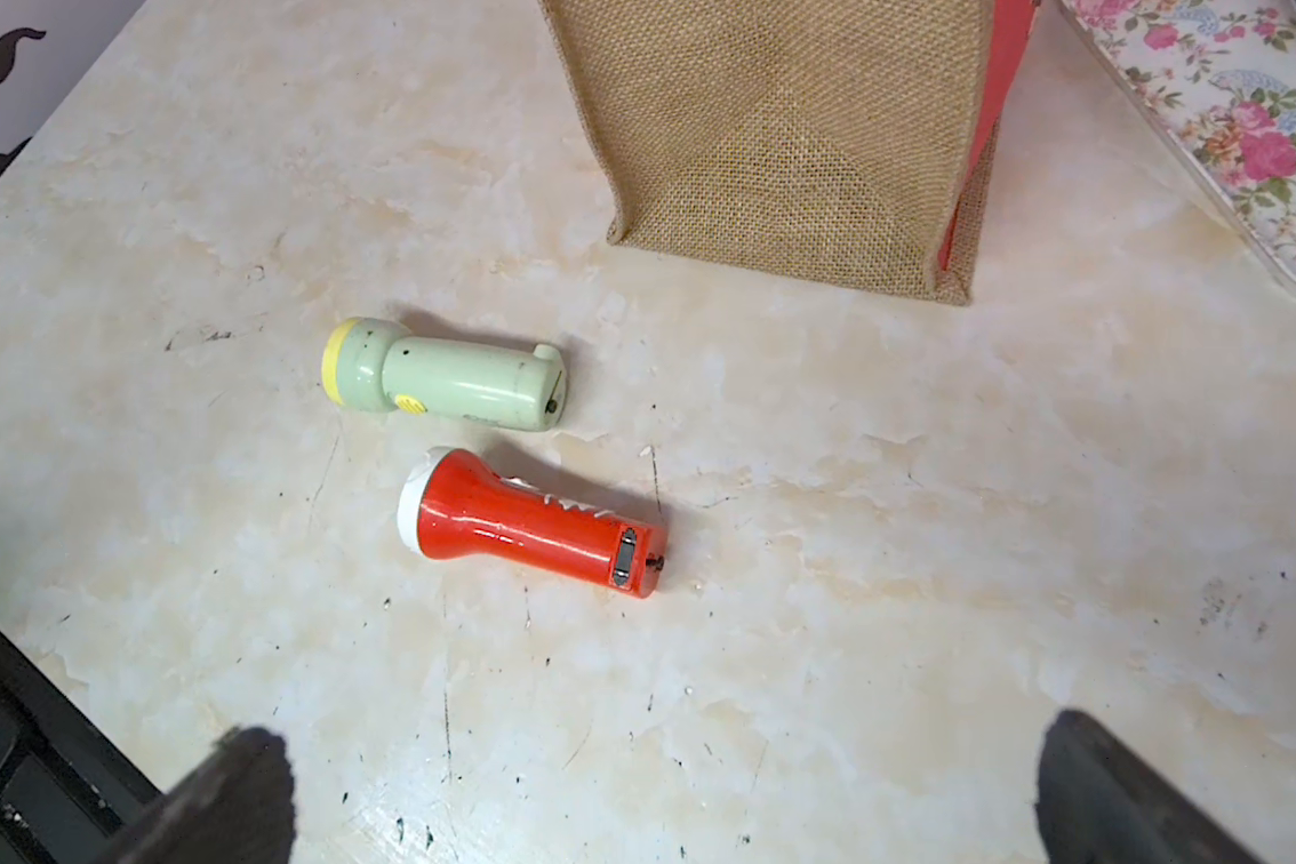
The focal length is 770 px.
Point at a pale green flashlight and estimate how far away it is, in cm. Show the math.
Location: (383, 368)
Endpoints: (323, 358), (564, 392)
Apparent size = √((564 − 323)² + (392 − 358)²) = 243 px
Physical size ≈ 12.5 cm
Distance from the camera = focal length × physical size ÷ apparent size = 770 × 12.5 ÷ 243 = 39.6 cm
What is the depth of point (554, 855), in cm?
31.5
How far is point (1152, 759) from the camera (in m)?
0.281
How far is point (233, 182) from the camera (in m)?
0.527
